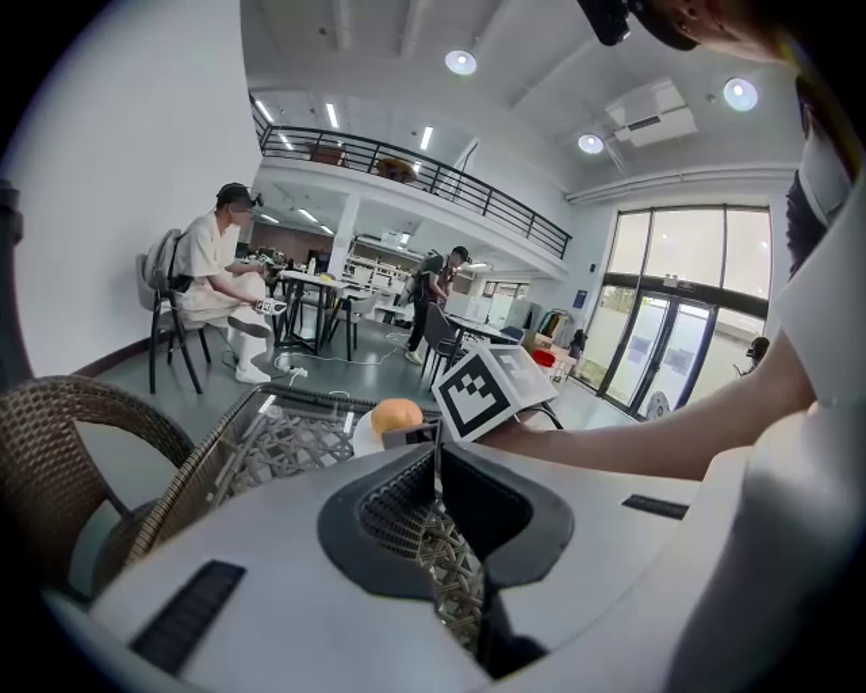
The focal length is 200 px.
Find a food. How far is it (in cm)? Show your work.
Pixel: (393, 414)
Edges: (371, 419), (419, 408)
Apparent span = sqrt((419 - 371)**2 + (419 - 408)**2) = 49 px
Physical span ~ 6.9 cm
Depth = focal length * physical span / apparent span = 200 * 6.9 / 49 = 28.2 cm
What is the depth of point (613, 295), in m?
3.485
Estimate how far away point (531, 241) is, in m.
4.037
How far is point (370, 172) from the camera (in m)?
3.160
